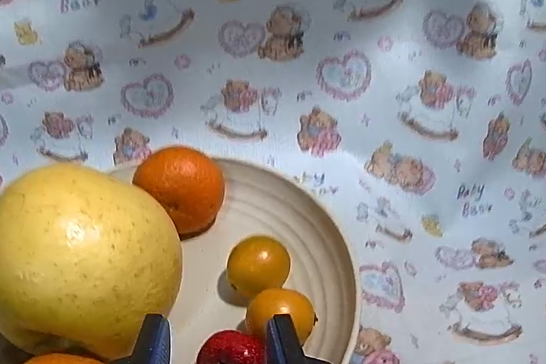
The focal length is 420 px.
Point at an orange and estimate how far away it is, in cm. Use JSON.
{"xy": [185, 182], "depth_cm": 21.0}
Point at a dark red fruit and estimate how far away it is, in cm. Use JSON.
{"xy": [231, 362], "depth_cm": 14.8}
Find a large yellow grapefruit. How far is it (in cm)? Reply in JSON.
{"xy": [76, 252], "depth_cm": 12.9}
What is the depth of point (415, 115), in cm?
24.1
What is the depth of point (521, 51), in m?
0.206
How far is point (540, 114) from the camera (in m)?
0.235
